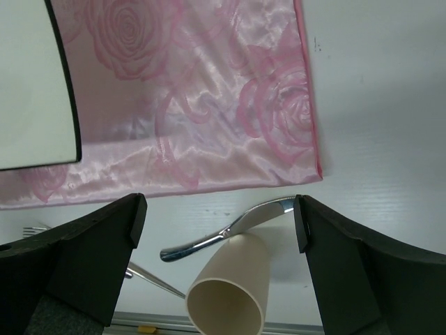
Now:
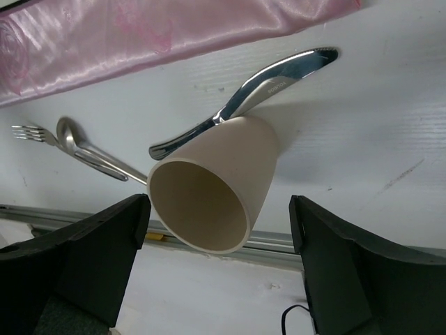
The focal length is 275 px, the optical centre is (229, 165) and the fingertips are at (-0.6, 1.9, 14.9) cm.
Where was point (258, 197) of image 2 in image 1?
[262, 294]
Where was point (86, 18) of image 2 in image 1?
[130, 158]
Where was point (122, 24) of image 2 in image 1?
[160, 166]
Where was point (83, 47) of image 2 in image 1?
[122, 175]
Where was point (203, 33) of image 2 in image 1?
[222, 179]
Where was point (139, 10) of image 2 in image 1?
[174, 159]
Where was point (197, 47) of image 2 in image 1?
[217, 187]
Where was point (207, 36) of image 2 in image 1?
[225, 181]
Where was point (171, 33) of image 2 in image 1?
[198, 177]
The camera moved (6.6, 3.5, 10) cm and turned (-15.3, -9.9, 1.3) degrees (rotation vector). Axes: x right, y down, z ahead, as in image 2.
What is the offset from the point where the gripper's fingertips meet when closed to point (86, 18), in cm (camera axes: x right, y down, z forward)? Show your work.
Match in image 1: (130, 158)
Lens distortion: small
Corrected for the turn = (130, 158) rotated by (15.3, 9.9, -1.3) degrees = (177, 86)
Disparity in x = 177 - 86 = 91 px
Pixels from centre = 177 - 229 = -52 px
Depth = (focal length × move right - pixels from centre × move ahead) / disparity = (275 × 6.6 - (-52) × 10) / 91 = (1815 - (-520)) / 91 = 2335 / 91 = 25.7 cm
Right of the camera ≈ -13.6 cm
Down from the camera ≈ -14.0 cm
Offset = (right, down, depth) - fingertips = (-13.6, -14.0, 25.7) - (-0.6, 1.9, 14.9) = (-13.0, -15.9, 10.8) cm
Would the fingertips close on that exact spot? no
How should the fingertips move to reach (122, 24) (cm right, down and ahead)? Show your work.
Match in image 1: (160, 166)
Lens distortion: small
Corrected for the turn = (160, 166) rotated by (15.3, 9.9, -1.3) degrees = (207, 93)
Disparity in x = 207 - 122 = 85 px
Pixels from centre = 207 - 229 = -22 px
Depth = (focal length × move right - pixels from centre × move ahead) / disparity = (275 × 6.6 - (-22) × 10) / 85 = (1815 - (-220)) / 85 = 2035 / 85 = 23.9 cm
Right of the camera ≈ -9.4 cm
Down from the camera ≈ -12.4 cm
Offset = (right, down, depth) - fingertips = (-9.4, -12.4, 23.9) - (-0.6, 1.9, 14.9) = (-8.8, -14.3, 9.0) cm
Would the fingertips close on that exact spot? no
